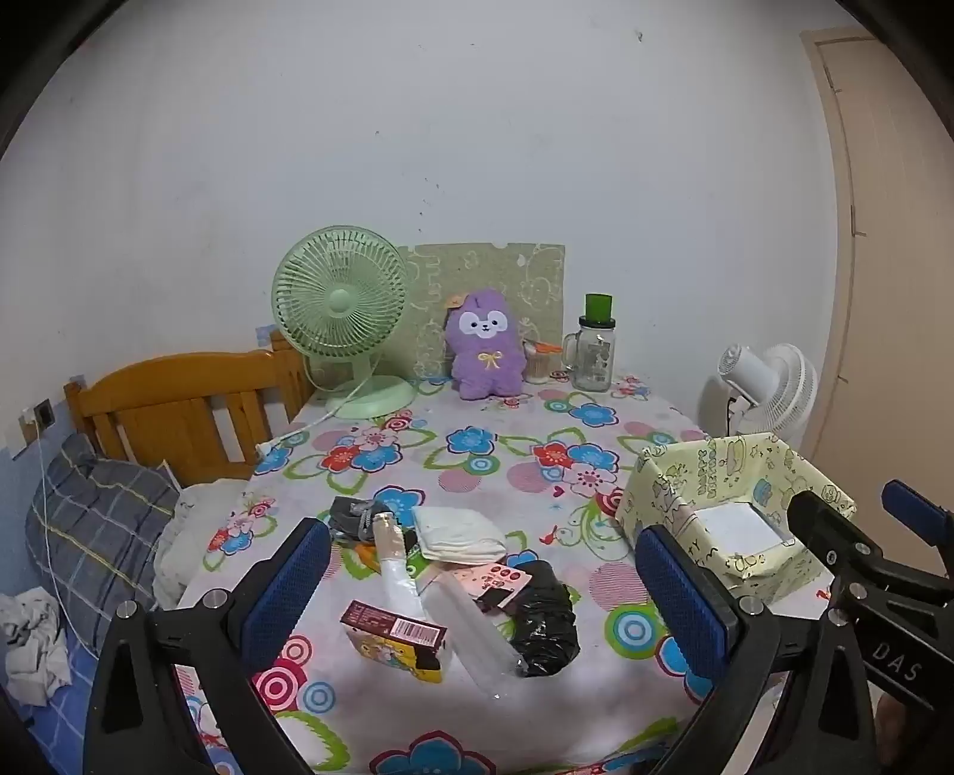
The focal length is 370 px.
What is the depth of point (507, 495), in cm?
41.7
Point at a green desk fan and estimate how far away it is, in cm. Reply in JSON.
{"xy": [339, 286], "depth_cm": 47.7}
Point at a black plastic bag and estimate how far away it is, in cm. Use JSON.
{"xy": [544, 634], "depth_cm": 22.2}
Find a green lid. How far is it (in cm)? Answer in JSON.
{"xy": [597, 302], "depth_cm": 63.6}
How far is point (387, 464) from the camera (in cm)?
48.2
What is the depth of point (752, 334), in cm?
83.5
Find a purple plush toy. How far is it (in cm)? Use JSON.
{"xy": [482, 334], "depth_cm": 66.2}
